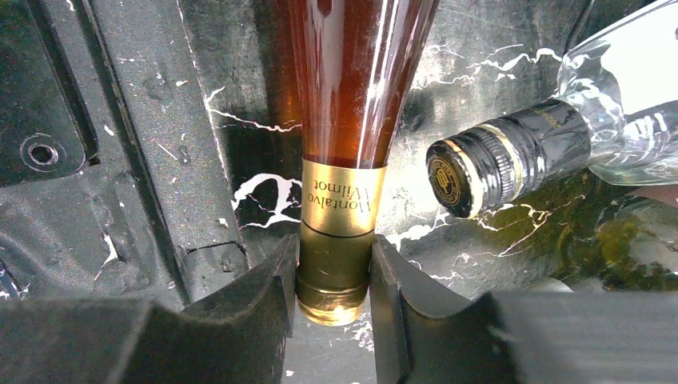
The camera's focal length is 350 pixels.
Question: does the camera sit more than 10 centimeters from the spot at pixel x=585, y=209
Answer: Yes

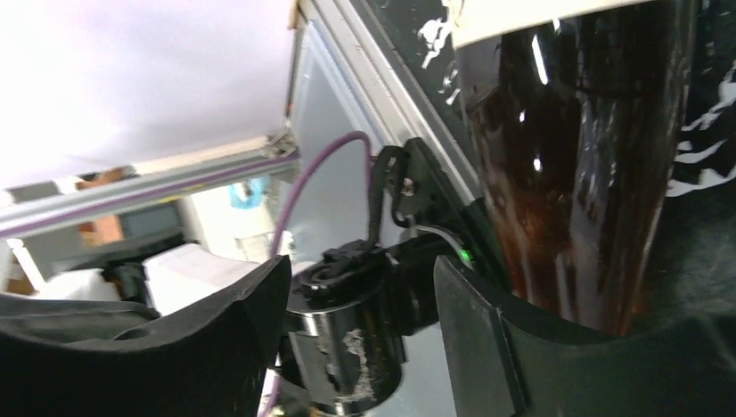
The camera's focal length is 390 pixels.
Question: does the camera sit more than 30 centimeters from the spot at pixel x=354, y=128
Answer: Yes

